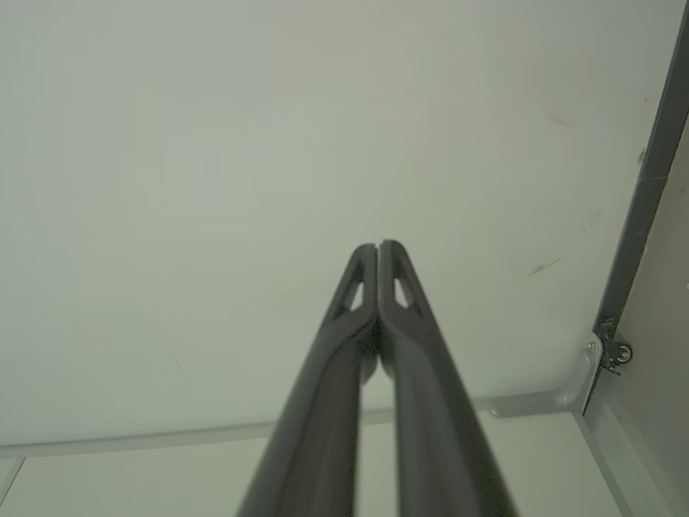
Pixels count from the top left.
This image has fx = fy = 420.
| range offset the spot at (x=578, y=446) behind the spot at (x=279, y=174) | 228 millimetres |
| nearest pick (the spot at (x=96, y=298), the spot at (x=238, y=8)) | the spot at (x=238, y=8) |
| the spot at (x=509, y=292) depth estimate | 743 millimetres |
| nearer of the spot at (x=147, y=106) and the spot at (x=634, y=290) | the spot at (x=147, y=106) |
